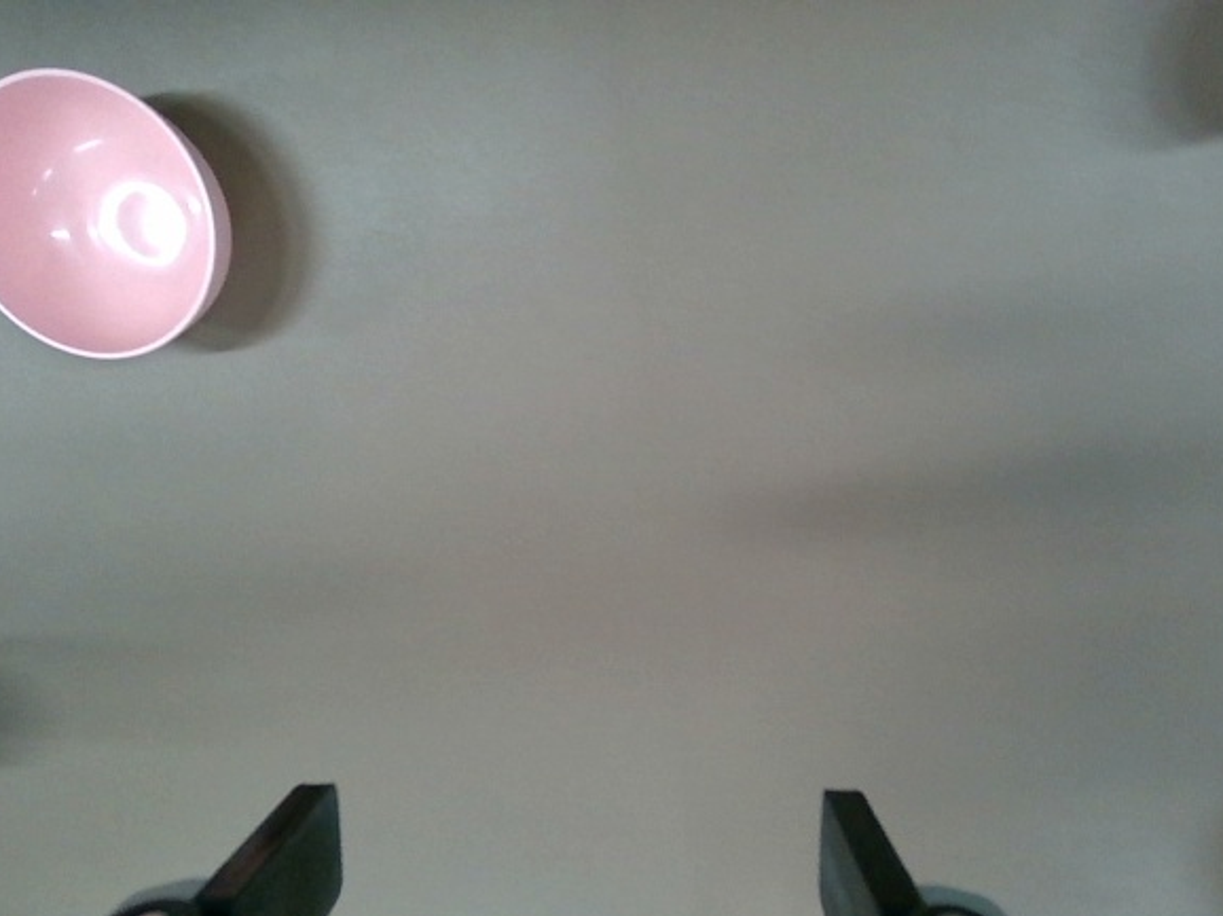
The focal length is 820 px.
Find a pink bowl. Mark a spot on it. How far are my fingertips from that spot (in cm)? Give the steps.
Where the fingertips would meet: at (588, 809), depth ~ 16.4 cm
Pink bowl: at (94, 212), depth ~ 43.8 cm
Forward = object depth - fingertip depth = 43.8 - 16.4 = 27.4 cm
Right of the fingertips ~ -28.5 cm
Down from the fingertips ~ -22.1 cm
Straight-line distance = sqrt(forward**2 + right**2 + down**2) = sqrt(27.4**2 + (-28.5)**2 + (-22.1)**2) = 45.3 cm
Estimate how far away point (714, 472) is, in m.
0.486
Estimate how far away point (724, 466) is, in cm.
48.4
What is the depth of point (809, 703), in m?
0.534
